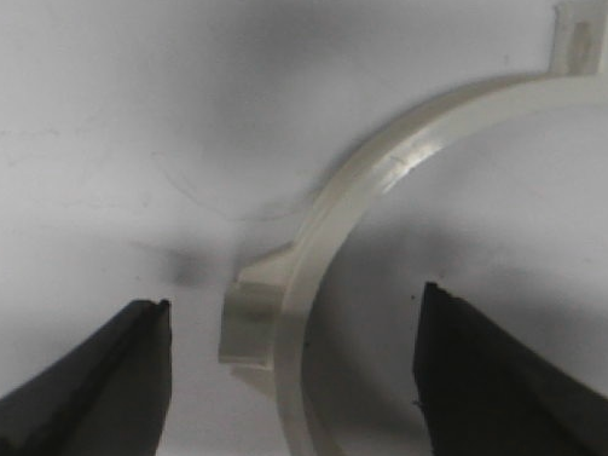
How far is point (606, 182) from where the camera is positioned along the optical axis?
0.143m

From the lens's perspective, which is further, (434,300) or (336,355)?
(336,355)

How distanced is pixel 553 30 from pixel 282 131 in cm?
6.5

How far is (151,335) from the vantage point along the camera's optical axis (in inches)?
4.24

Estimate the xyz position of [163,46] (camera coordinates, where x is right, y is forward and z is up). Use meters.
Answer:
(-0.031, 0.131, 0.041)

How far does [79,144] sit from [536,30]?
107mm

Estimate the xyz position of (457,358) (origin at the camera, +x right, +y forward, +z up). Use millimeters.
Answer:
(27, 107, -23)

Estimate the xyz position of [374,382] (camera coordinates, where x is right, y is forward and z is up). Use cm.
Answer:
(1.8, 15.3, -3.9)

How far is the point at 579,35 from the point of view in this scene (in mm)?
132

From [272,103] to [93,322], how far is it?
0.226 ft

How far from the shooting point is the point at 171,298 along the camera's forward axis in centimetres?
14.5

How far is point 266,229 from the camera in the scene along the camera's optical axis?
0.142m

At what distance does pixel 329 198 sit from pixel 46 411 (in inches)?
3.04

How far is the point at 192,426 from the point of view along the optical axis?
15.4 cm

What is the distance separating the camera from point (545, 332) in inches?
5.95

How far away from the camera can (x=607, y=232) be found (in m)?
0.146

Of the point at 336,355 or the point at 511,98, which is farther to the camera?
the point at 336,355

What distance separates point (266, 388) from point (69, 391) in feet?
0.232

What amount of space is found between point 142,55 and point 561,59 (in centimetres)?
9.4

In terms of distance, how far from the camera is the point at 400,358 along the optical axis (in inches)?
5.96
